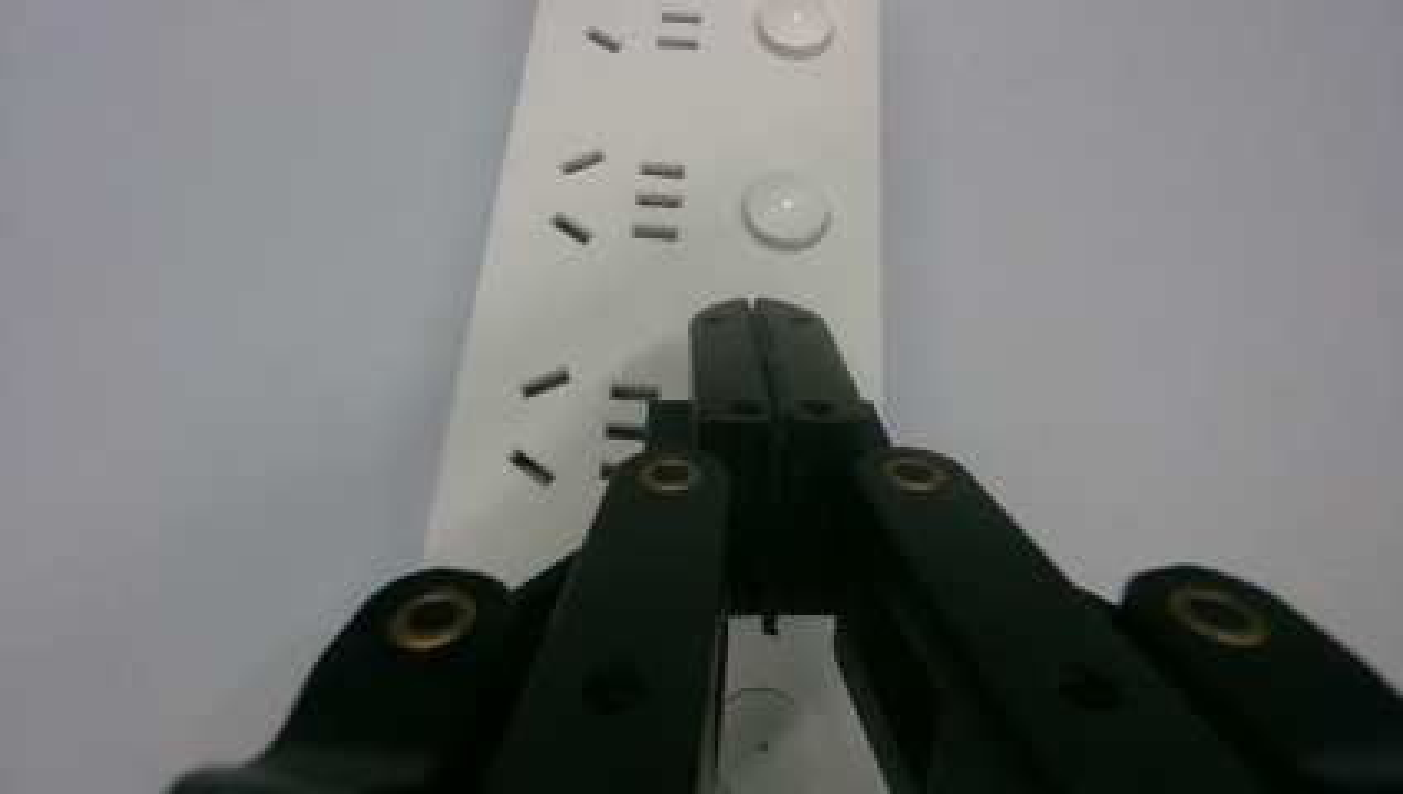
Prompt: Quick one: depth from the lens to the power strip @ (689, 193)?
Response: 13.1 cm.

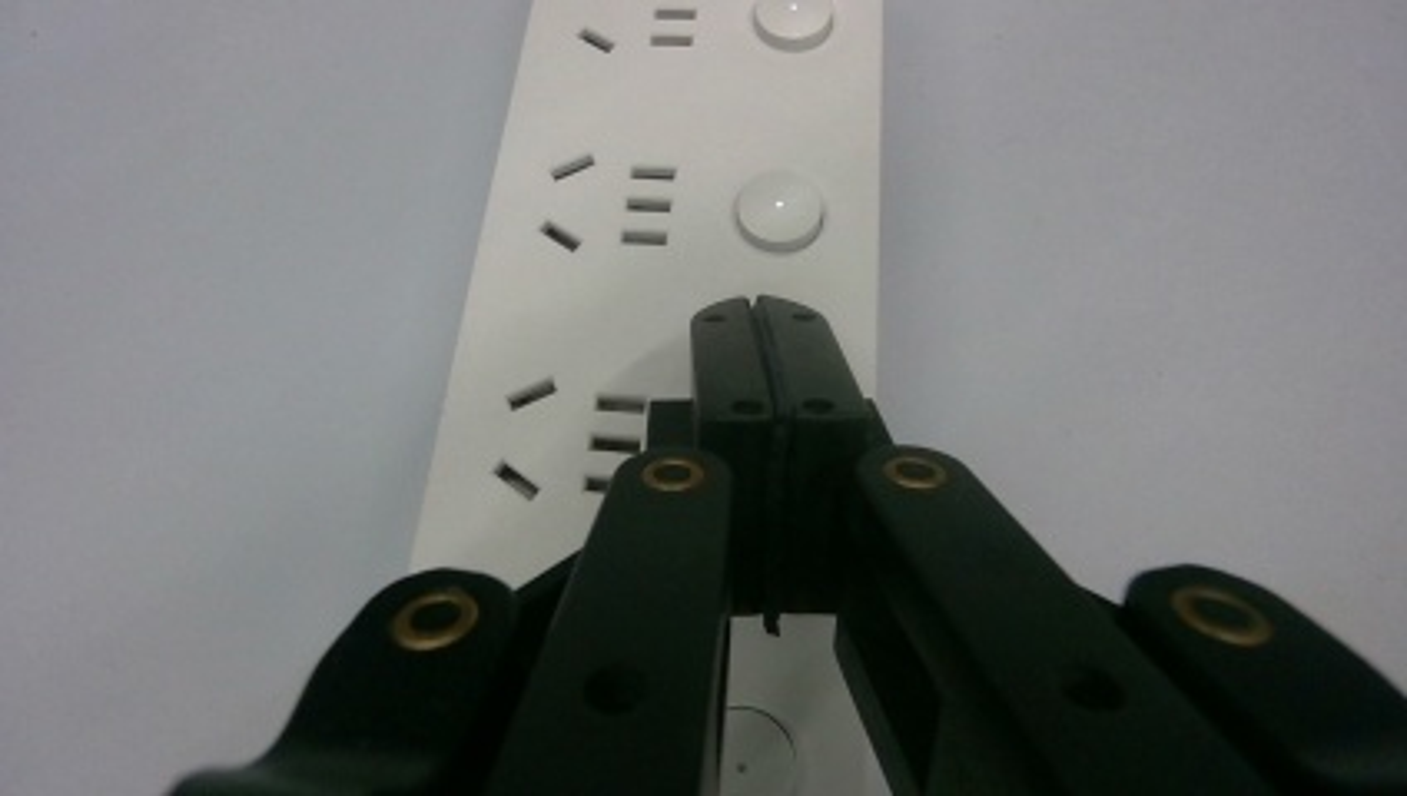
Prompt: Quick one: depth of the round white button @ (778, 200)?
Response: 12.4 cm.

